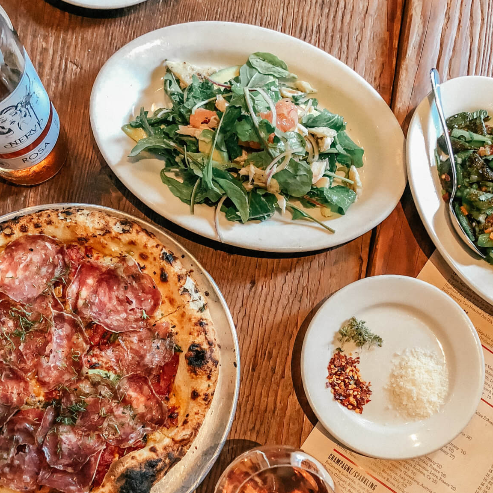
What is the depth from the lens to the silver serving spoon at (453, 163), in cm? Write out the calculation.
Opposite edges: (430, 70), (475, 253)
Actual span across the view ≈ 18.3 cm
Span in pixels = √((475 − 430)² + (253 − 70)²) = 188 px
Focal length ≈ 740 px
Depth = focal length × actual span / span in pixels = 740 × 18.3 / 188 = 72.0 cm
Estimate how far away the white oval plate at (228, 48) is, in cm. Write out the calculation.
Opposite edges: (93, 83), (405, 186)
Actual span across the view ≈ 31.4 cm
Span in pixels = √((405 − 93)² + (186 − 83)²) = 329 px
Depth = focal length × actual span / span in pixels = 740 × 31.4 / 329 = 70.6 cm
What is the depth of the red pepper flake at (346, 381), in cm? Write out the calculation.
Opposite edges: (358, 356), (358, 413)
Actual span across the view ≈ 5.4 cm
Span in pixels = 413 − 356 = 57 px
Depth = focal length × actual span / span in pixels = 740 × 5.4 / 57 = 70.1 cm
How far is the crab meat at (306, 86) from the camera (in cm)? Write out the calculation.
Opposite edges: (294, 82), (316, 92)
Actual span across the view ≈ 2.3 cm
Span in pixels = √((316 − 294)² + (92 − 82)²) = 24 px
Depth = focal length × actual span / span in pixels = 740 × 2.3 / 24 = 70.9 cm
